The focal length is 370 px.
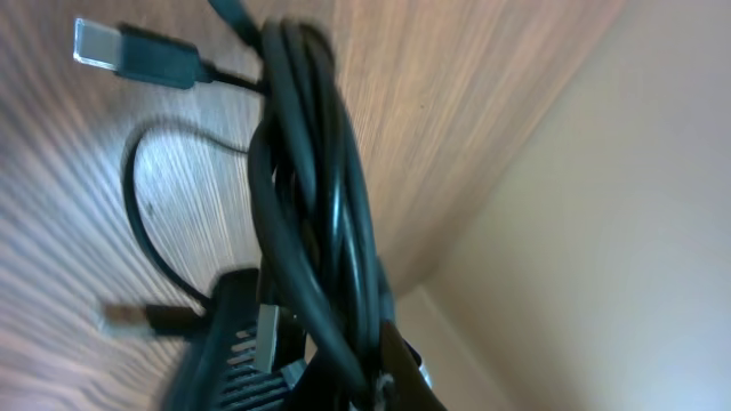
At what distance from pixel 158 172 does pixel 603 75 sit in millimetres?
507

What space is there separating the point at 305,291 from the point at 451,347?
102.4 cm

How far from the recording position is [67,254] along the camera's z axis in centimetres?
20.8

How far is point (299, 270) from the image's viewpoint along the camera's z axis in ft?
0.241

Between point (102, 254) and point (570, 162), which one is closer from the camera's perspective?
point (102, 254)

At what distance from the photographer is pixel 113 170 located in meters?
0.184

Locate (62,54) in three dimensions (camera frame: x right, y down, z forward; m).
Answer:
(-0.112, -0.056, 0.135)

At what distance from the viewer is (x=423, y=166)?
414 mm

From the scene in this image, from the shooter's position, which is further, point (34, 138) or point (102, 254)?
point (102, 254)

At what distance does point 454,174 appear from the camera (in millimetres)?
494

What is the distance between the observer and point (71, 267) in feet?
0.709

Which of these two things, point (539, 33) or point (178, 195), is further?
point (539, 33)

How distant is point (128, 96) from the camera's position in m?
0.161

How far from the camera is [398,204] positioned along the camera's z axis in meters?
0.458

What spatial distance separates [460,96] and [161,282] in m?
0.298

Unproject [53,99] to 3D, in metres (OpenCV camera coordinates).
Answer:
(-0.123, -0.042, 0.144)

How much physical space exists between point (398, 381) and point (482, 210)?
71.4 centimetres
